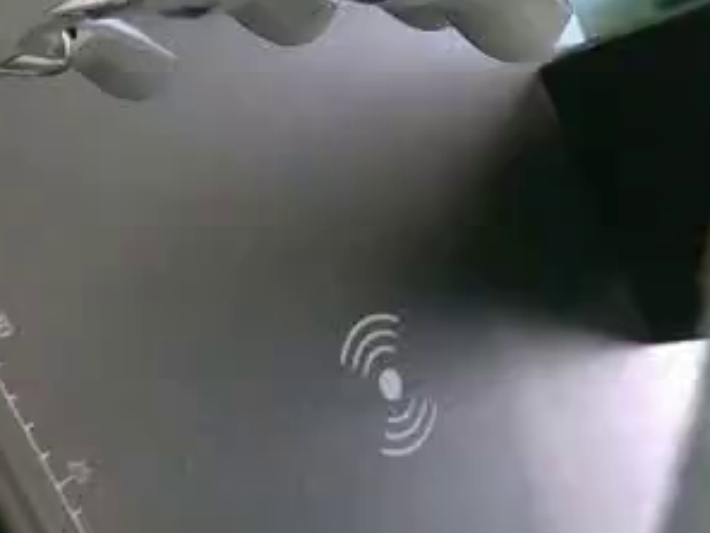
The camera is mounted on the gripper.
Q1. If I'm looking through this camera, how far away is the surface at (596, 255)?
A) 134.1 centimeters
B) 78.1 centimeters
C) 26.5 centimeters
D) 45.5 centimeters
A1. D)

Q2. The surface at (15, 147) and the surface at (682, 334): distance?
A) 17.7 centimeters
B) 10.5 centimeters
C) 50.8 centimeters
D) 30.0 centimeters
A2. D)

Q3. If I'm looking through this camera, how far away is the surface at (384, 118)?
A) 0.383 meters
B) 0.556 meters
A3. A)

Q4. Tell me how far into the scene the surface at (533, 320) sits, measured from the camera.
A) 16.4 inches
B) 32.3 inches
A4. A)

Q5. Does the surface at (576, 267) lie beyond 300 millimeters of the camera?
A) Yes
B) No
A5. A)

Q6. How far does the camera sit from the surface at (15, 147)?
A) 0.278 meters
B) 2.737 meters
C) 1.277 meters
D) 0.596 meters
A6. A)

